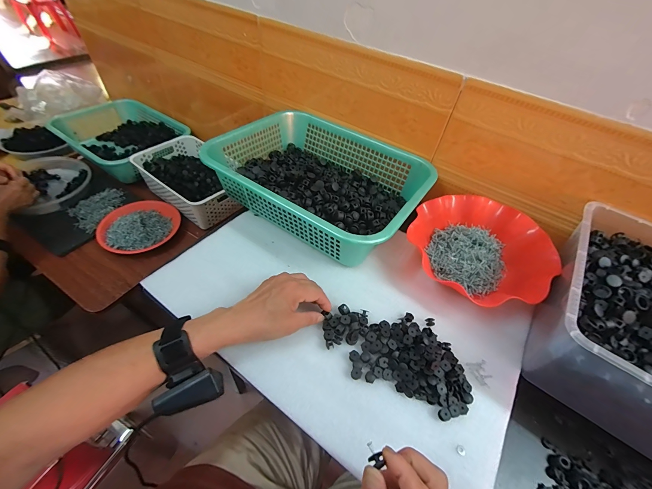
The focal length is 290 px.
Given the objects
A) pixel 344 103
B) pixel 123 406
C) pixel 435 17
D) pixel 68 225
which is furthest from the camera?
pixel 68 225

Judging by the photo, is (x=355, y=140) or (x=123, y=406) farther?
(x=355, y=140)

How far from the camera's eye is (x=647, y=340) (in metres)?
0.332

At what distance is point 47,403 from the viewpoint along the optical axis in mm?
278

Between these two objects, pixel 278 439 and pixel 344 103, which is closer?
pixel 278 439

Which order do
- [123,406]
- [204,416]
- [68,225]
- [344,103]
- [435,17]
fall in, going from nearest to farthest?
1. [123,406]
2. [435,17]
3. [344,103]
4. [68,225]
5. [204,416]

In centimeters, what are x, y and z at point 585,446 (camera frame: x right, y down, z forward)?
(32.3, 25.1, 35.6)

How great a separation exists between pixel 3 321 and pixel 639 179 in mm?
1429

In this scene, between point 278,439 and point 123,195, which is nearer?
point 278,439

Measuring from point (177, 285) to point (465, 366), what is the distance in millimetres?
442

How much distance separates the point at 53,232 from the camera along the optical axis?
748 millimetres

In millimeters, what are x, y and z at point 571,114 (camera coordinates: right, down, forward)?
(363, -192, 422)

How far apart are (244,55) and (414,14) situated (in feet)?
1.359

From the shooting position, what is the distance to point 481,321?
44.5 cm

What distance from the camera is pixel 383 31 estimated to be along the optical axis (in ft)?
1.670

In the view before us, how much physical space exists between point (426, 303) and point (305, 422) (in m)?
0.249

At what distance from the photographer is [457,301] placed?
0.468 metres

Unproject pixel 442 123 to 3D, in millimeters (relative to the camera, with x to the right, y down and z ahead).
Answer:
(216, -225, 531)

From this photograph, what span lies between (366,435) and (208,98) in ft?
3.964

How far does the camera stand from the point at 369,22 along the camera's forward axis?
1.675 feet

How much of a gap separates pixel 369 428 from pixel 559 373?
24.0 cm

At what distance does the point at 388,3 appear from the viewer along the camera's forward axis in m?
0.489

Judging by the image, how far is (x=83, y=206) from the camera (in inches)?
32.13
